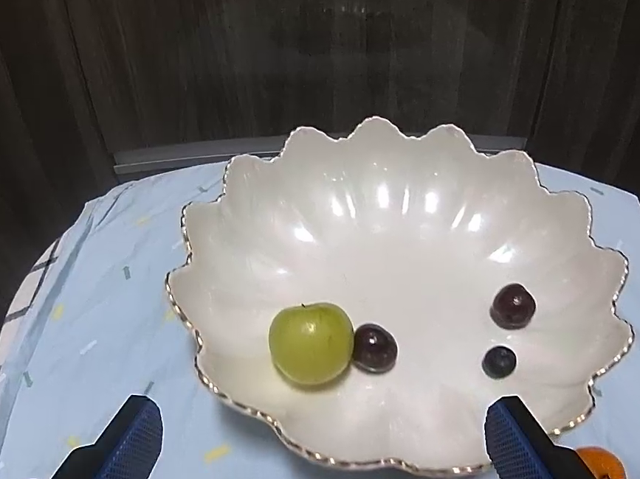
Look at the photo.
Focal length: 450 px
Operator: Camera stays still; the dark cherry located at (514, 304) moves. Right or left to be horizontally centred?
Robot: left
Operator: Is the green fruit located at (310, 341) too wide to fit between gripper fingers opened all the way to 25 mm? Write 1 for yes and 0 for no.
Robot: 1
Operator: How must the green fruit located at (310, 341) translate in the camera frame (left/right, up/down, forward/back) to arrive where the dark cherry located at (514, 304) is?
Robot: right by 132 mm, up by 16 mm and forward by 38 mm
